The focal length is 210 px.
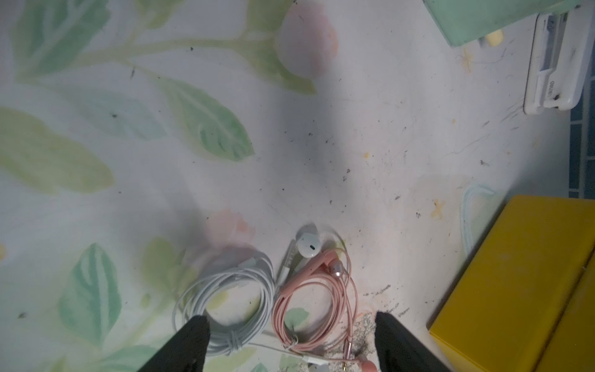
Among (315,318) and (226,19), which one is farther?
(315,318)

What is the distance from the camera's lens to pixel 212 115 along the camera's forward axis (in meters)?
0.116

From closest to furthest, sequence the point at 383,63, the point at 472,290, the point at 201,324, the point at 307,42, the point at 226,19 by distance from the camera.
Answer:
1. the point at 201,324
2. the point at 226,19
3. the point at 307,42
4. the point at 383,63
5. the point at 472,290

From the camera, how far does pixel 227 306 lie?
0.134 m

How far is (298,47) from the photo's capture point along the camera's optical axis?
130 millimetres

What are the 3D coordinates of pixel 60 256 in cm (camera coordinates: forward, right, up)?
(9.8, -10.8, -2.5)

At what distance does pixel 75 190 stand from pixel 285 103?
0.380ft

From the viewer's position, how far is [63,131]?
0.092 metres

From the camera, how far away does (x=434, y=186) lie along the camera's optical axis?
0.672ft

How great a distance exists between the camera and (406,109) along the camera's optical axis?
17.5 centimetres

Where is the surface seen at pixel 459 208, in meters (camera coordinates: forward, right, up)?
(0.228, 0.185, -0.009)

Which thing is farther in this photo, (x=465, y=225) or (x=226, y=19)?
(x=465, y=225)

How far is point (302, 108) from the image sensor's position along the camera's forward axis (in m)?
0.137

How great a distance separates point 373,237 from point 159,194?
0.161m

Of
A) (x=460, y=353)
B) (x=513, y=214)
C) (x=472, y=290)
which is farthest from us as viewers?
(x=513, y=214)

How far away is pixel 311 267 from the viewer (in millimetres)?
139

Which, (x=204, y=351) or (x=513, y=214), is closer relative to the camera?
(x=204, y=351)

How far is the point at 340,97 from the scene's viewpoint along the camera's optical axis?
0.147m

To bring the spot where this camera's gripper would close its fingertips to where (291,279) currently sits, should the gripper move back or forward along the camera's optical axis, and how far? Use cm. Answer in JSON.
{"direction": "forward", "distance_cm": 4.5}

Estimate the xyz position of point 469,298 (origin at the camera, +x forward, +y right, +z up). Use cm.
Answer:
(21.8, 18.8, -9.7)

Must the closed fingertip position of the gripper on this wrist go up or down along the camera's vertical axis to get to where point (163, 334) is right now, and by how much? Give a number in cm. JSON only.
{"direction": "down", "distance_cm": 2.3}

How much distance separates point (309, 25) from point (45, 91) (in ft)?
0.449

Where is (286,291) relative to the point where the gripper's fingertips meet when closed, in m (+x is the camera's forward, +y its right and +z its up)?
(0.042, -0.003, -0.007)

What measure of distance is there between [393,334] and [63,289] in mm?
149

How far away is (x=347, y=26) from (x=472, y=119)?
170mm

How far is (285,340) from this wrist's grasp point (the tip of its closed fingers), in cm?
7.3

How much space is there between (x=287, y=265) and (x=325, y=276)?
1.08 inches
